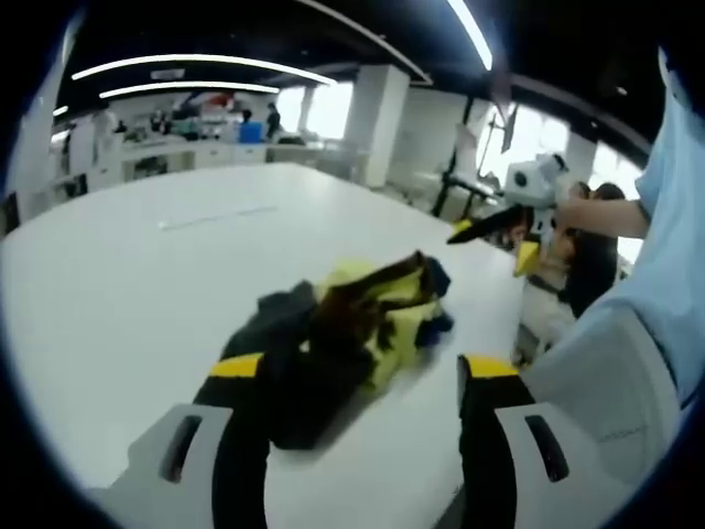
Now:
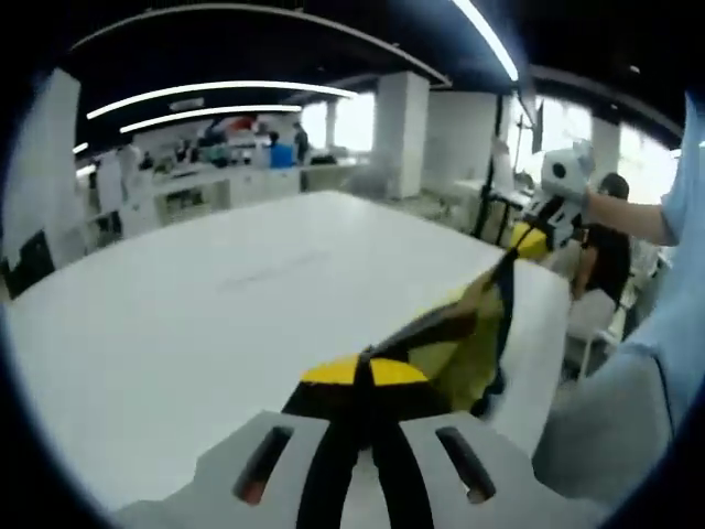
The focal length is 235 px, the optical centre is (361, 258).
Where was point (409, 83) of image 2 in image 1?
[389, 76]
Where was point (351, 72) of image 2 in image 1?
[334, 59]
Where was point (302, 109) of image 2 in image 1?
[279, 91]
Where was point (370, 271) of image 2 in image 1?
[317, 225]
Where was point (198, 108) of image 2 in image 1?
[178, 80]
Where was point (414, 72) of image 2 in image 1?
[396, 66]
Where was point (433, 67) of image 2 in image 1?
[416, 64]
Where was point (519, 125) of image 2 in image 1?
[491, 124]
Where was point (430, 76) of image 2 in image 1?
[411, 72]
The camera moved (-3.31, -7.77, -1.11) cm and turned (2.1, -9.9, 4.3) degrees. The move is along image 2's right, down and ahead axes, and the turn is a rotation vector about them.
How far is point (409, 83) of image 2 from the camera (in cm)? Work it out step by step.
Match in image 1: (389, 76)
Lens distortion: too large to triangulate
Estimated depth ≈ 347.8 cm
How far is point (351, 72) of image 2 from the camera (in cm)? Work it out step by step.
Match in image 1: (334, 59)
Lens distortion: too large to triangulate
Estimated depth ≈ 390.6 cm
